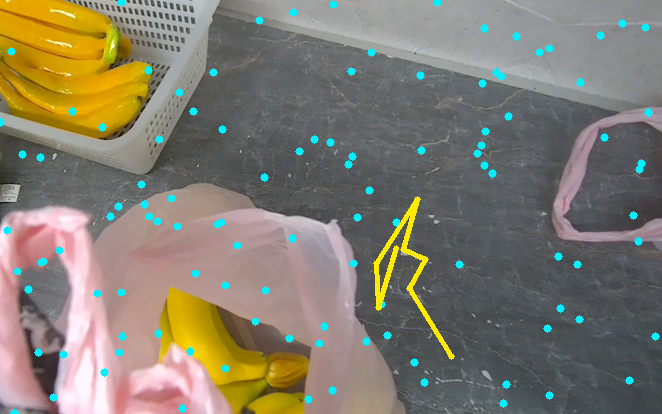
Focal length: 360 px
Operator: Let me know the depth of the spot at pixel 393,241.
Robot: about 41.6 cm
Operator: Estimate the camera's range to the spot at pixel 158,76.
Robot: about 49.9 cm
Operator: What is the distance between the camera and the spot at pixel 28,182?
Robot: about 40.5 cm
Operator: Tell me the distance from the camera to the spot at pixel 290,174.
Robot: about 44.5 cm
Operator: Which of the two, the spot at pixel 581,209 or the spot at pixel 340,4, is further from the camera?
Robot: the spot at pixel 340,4
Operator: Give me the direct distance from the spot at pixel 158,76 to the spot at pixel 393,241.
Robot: about 39.1 cm
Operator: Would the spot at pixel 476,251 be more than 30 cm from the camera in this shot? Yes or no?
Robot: yes
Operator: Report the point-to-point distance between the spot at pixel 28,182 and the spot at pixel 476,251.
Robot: about 55.0 cm
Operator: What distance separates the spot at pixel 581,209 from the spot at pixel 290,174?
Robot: about 30.1 cm
